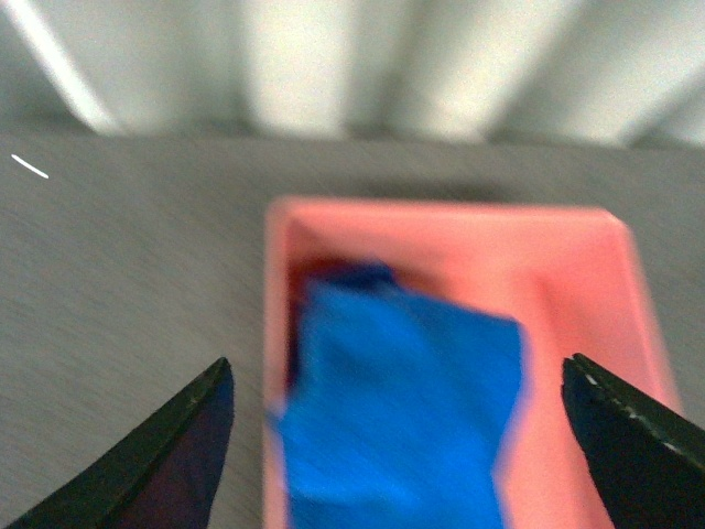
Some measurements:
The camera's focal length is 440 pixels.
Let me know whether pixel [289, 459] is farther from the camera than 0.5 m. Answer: no
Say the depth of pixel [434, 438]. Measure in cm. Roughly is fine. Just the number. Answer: 25
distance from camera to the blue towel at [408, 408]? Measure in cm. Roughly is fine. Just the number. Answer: 25
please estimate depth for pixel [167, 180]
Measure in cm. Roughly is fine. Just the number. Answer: 39
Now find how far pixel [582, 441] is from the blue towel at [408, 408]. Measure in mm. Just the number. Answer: 158
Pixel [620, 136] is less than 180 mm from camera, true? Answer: no
